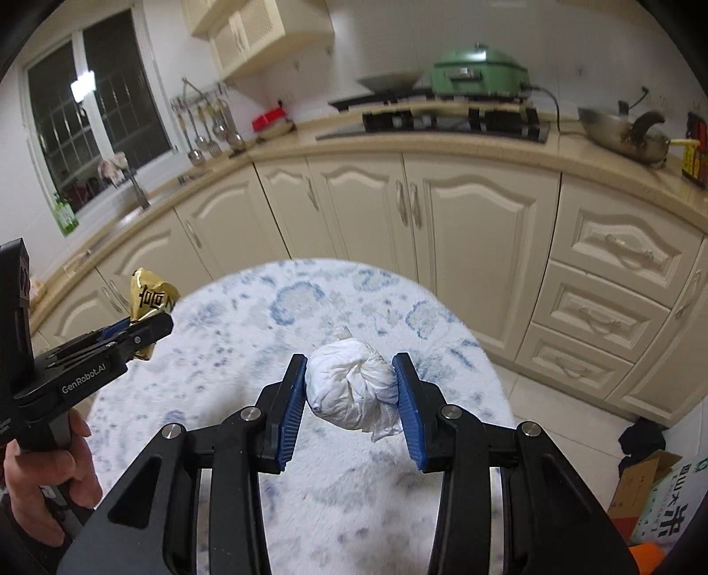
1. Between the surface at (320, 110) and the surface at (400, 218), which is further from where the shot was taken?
the surface at (320, 110)
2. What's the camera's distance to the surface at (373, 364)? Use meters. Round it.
approximately 0.10 m
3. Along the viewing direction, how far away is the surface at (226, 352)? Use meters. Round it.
approximately 0.31 m
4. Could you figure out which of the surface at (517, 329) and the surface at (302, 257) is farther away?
the surface at (302, 257)
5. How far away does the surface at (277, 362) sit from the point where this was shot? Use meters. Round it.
approximately 0.28 m
